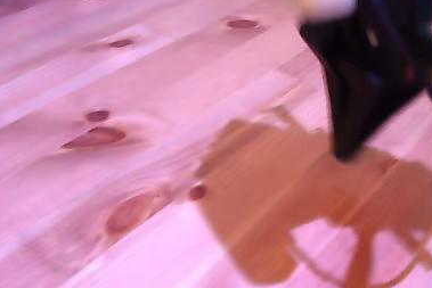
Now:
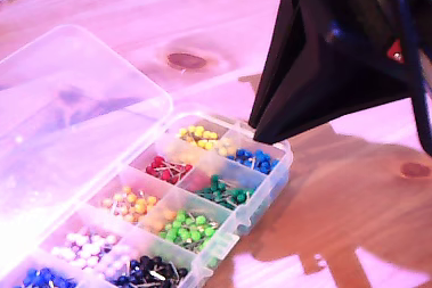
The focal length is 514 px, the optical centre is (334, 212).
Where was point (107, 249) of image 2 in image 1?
out of view
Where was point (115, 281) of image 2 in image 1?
out of view
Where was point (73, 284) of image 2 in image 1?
out of view
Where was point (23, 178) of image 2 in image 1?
out of view
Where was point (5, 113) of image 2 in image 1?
out of view
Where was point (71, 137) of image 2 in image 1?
out of view
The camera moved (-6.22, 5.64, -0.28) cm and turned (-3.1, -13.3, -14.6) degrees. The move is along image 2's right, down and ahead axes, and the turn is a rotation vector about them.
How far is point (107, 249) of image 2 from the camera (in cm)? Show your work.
Match in image 1: out of view, so can't triangulate
Depth ≈ 20.9 cm
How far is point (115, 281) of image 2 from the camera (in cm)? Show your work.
Match in image 1: out of view, so can't triangulate
Depth ≈ 19.9 cm
